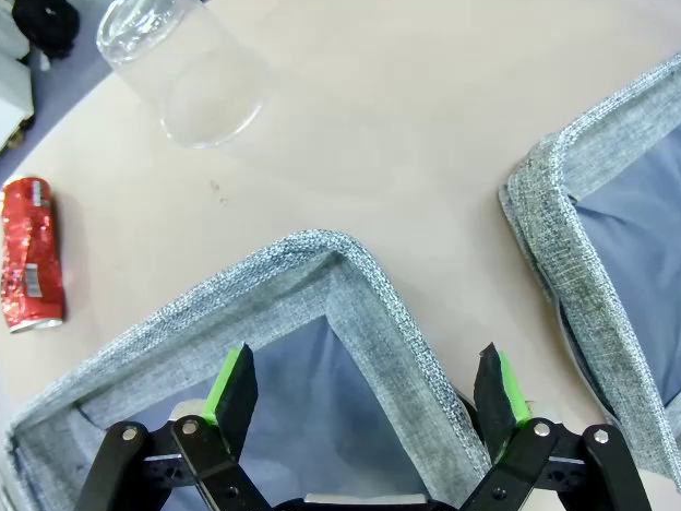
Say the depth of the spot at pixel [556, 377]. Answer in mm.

That's 212 mm.

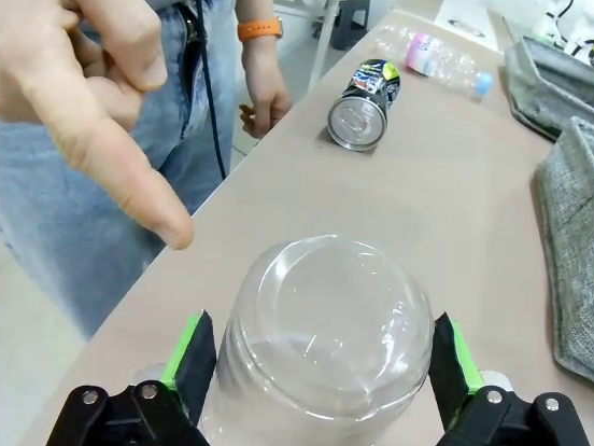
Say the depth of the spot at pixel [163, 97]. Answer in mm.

That's 332 mm.

